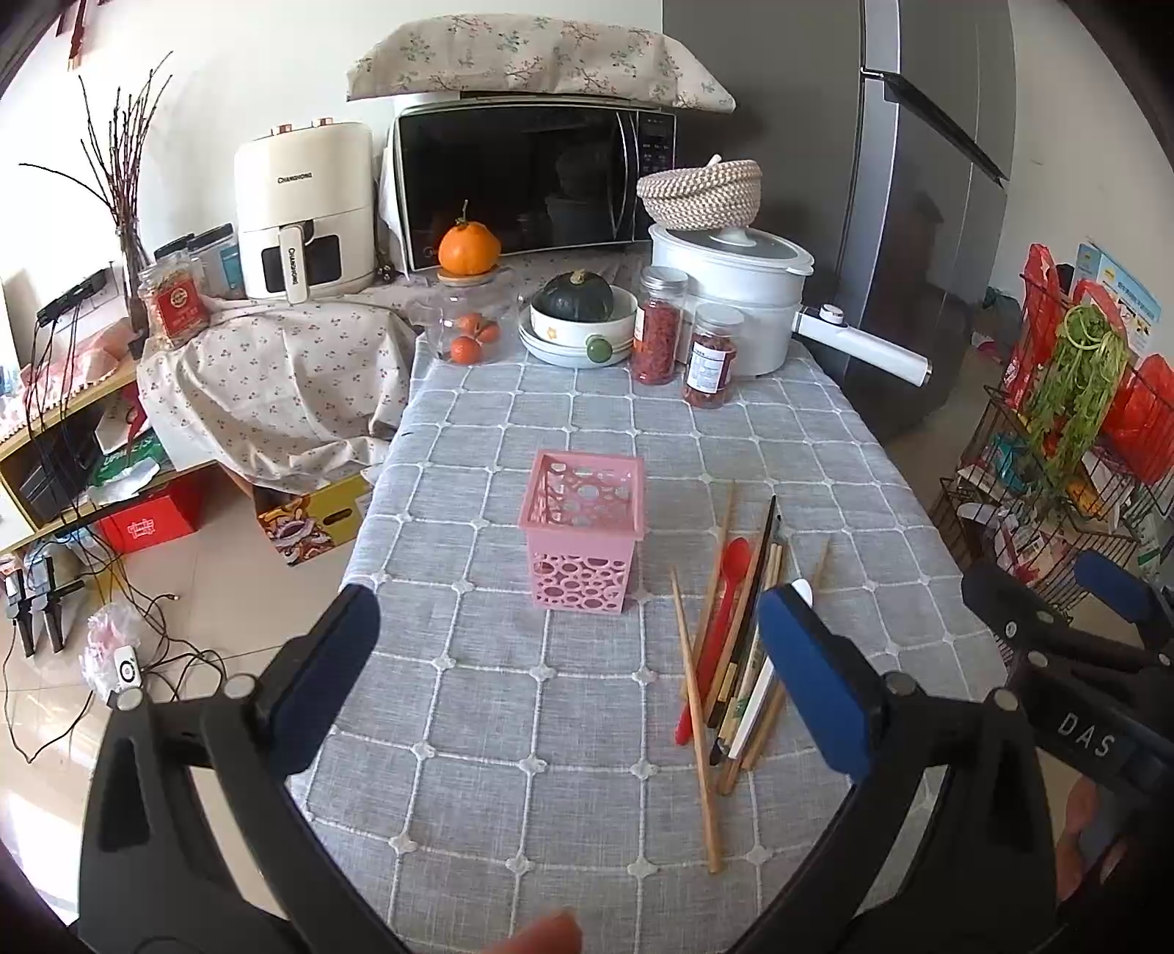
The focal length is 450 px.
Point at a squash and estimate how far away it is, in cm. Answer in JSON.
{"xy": [572, 296], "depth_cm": 56.3}
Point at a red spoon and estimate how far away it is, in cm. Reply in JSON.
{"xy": [735, 558], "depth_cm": 35.8}
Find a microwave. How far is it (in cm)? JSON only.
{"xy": [548, 170], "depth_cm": 57.4}
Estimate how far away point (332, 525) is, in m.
0.718
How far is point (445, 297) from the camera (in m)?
0.562
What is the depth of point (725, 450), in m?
0.477
